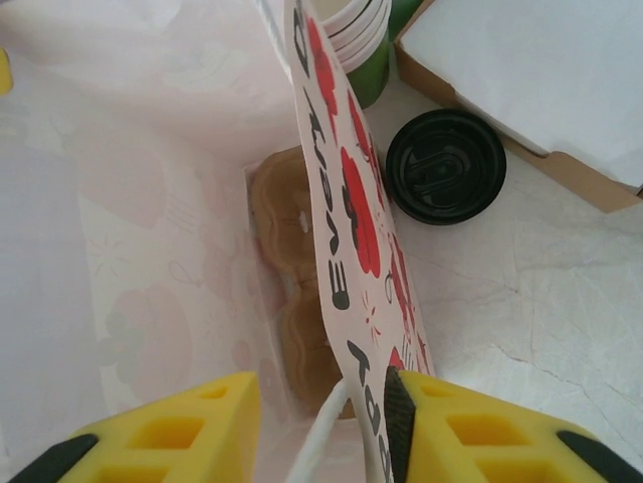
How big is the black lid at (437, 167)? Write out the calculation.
Real size ≈ 9.2 cm
Endpoints: (386, 167), (505, 167)
Size in pixels = 505 - 386 = 119 px
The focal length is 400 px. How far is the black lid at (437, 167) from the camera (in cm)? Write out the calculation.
Distance from the camera = focal length × real size / size in pixels = 400 × 9.2 / 119 = 30.9 cm
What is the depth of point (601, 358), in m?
0.296
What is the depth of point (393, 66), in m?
0.352
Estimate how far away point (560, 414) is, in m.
0.301
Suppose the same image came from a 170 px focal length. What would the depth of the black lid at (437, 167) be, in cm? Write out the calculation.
Distance from the camera = focal length × real size / size in pixels = 170 × 9.2 / 119 = 13.1 cm
